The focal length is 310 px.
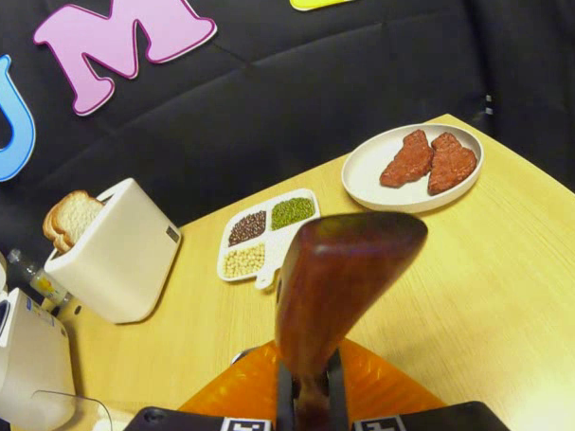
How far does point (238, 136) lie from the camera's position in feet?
1.918

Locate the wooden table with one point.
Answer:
[553,312]

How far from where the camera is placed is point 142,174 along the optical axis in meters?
0.603

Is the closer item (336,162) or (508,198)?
(508,198)

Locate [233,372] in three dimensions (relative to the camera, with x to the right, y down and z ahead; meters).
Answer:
(-0.023, 0.074, 0.108)

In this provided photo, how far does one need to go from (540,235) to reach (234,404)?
29.2 centimetres

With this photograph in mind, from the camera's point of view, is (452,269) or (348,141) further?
(348,141)

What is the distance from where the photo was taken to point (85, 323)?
1.495 feet

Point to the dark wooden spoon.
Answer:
(333, 278)

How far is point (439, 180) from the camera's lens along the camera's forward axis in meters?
0.320

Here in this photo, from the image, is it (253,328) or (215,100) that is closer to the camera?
(253,328)

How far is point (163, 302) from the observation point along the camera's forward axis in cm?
41.0

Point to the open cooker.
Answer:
(17,352)

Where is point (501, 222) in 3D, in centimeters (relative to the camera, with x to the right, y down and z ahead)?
(21.6, 1.0, 24.9)

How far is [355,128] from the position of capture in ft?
1.965

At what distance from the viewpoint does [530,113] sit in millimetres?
476

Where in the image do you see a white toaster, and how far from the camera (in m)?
(116, 250), 0.372 m

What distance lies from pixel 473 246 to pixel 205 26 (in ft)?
1.921

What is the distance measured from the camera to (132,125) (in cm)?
53.9

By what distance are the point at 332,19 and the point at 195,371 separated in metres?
0.679

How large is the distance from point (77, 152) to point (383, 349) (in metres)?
0.705

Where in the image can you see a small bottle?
(32, 280)
